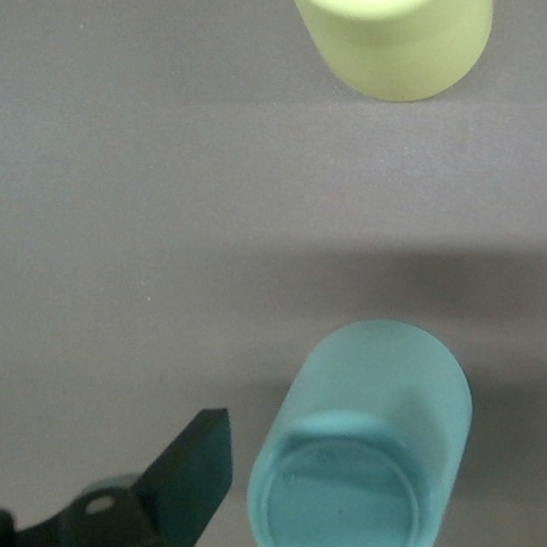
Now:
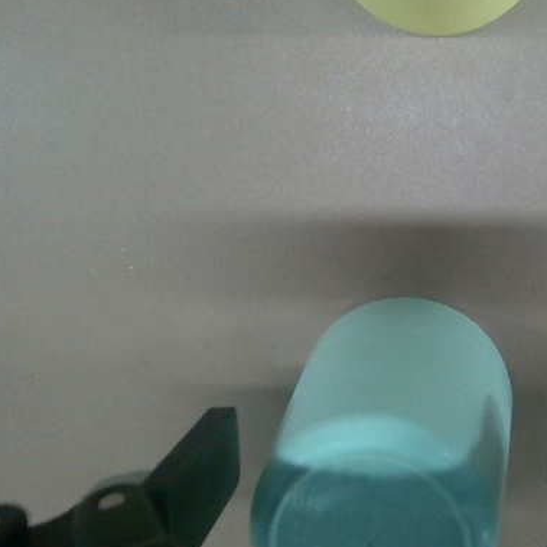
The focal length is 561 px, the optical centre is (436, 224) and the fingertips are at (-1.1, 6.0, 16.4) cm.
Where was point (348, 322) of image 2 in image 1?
[332, 340]
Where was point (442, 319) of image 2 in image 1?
[411, 338]
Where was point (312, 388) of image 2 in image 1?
[298, 394]
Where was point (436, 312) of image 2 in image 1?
[406, 332]
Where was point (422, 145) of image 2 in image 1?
[391, 191]
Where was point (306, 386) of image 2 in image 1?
[294, 392]
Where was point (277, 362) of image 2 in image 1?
[273, 376]
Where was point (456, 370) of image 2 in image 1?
[417, 377]
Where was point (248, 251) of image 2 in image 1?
[248, 283]
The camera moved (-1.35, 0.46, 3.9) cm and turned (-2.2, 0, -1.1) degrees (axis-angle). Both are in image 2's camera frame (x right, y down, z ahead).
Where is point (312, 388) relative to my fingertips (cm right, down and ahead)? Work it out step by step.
Same point in image 1: (298, 394)
Lens distortion: small
With the camera's turn undone = (298, 394) rotated by (2.2, 0, 1.1) degrees = (296, 368)
Shift in y = 368 - 388 = -20 px
Pixels from centre = 368 - 224 = 144 px
Depth = (focal length · move down - pixels from centre · move ahead) / shift = (561 · 0.46 - 144 · 3.9) / (-20) = (258.06 - 561.6) / (-20) = -303.54 / (-20) = 15.2 cm
Right of the camera = (x - centre x) · depth / focal length = (312 - 436) · 15.2 / 561 = -3.4 cm
Down from the camera = (y - centre y) · depth / focal length = (388 - 224) · 15.2 / 561 = 4.4 cm
Offset = (right, down, depth) - fingertips = (-3.4, 4.4, 15.2) - (-1.1, 6.0, 16.4) = (-2.3, -1.6, -1.2) cm
Is that point where the fingertips would close? maybe
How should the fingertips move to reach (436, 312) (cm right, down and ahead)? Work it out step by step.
Same point in image 1: (406, 332)
Lens distortion: small
With the camera's turn undone = (406, 332) rotated by (2.2, 0, 1.1) degrees = (404, 309)
Shift in x = 404 - 436 = -32 px
Pixels from centre = 404 - 436 = -32 px
Depth = (focal length · move right - pixels from centre · move ahead) / shift = (561 · (-1.35) - (-32) · 3.9) / (-32) = (-757.35 - (-124.8)) / (-32) = -632.55 / (-32) = 19.8 cm
Right of the camera = (x - centre x) · depth / focal length = (436 - 436) · 19.8 / 561 = 0.0 cm
Down from the camera = (y - centre y) · depth / focal length = (312 - 224) · 19.8 / 561 = 3.1 cm
Offset = (right, down, depth) - fingertips = (0.0, 3.1, 19.8) - (-1.1, 6.0, 16.4) = (1.1, -2.9, 3.4) cm
Is that point where the fingertips would close? no
